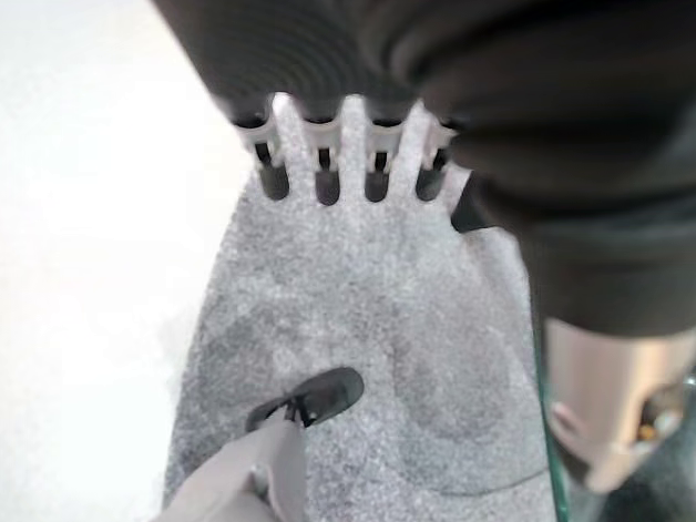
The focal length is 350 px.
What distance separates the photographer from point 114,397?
546mm

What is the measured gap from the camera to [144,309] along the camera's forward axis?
0.582 meters

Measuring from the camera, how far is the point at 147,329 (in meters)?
0.575

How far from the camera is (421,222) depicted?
0.683 meters

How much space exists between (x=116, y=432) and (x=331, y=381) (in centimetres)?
34.4

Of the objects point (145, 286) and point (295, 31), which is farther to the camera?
point (145, 286)

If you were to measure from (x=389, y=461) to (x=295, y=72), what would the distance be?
625 millimetres

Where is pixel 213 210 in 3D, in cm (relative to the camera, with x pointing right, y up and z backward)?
(-24.3, 9.3, -63.6)

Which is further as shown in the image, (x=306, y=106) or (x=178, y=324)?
(x=178, y=324)

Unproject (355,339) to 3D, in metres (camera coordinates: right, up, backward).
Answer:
(0.014, -0.140, -0.609)

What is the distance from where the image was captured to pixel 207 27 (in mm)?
68

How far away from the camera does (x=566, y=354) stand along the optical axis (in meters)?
0.051

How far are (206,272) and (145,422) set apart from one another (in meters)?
0.258

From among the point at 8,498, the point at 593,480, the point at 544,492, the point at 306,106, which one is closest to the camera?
the point at 593,480

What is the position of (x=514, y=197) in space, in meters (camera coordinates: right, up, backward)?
(0.026, 0.010, -0.055)

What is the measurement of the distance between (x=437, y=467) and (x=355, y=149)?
23.97 inches

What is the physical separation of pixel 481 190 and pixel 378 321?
0.575 m

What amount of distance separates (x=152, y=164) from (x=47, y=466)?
0.516 m

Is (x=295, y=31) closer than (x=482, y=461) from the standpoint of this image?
Yes

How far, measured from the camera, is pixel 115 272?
59.1 centimetres

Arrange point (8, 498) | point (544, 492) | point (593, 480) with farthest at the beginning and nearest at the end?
point (544, 492), point (8, 498), point (593, 480)

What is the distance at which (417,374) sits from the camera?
2.000ft

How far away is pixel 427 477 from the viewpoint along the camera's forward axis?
57.0 cm
